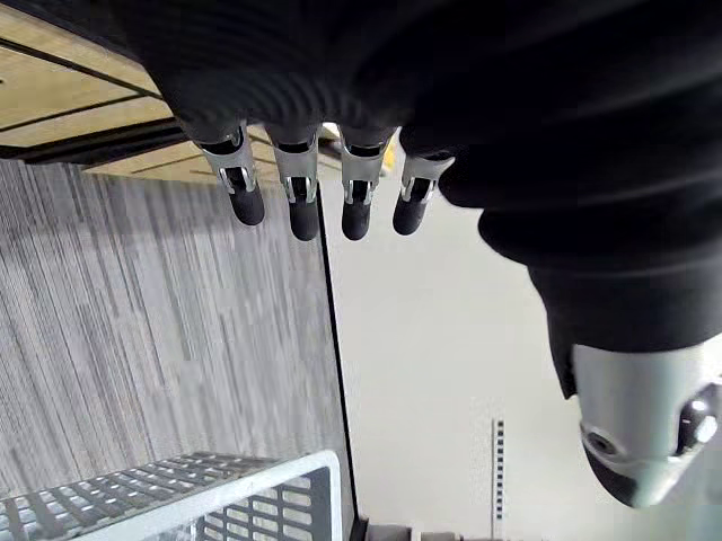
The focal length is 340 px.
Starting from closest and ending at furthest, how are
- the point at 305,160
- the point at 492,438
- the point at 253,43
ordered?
the point at 253,43 → the point at 305,160 → the point at 492,438

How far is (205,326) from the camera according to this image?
111.9 cm

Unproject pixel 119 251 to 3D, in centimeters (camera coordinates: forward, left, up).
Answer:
(83.3, 60.1, 7.1)

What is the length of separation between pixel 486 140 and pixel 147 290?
103.8cm

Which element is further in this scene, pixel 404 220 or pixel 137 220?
pixel 137 220

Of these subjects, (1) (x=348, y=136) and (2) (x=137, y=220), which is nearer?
(1) (x=348, y=136)

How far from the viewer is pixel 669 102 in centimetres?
4.6

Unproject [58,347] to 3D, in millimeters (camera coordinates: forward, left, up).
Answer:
(693, 623, -133)

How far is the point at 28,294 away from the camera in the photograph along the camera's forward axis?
64.5 centimetres

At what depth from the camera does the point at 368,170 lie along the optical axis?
0.140 metres

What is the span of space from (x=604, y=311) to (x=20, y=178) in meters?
0.920

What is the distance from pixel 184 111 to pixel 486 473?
2.421 metres

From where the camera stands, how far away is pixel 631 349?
0.382 feet

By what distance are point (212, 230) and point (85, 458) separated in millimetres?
709

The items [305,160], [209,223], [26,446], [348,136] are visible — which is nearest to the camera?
[348,136]

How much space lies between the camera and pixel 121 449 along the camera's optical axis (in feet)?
2.675

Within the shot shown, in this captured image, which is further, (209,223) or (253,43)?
(209,223)

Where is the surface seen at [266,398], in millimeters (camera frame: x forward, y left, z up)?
(1451, 429, -495)

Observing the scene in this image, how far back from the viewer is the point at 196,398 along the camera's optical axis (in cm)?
106.3

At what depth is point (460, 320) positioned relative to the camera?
200.3 centimetres

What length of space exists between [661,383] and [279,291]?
1566mm

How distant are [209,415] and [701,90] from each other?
1.295 meters

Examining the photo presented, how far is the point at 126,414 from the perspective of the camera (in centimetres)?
83.3
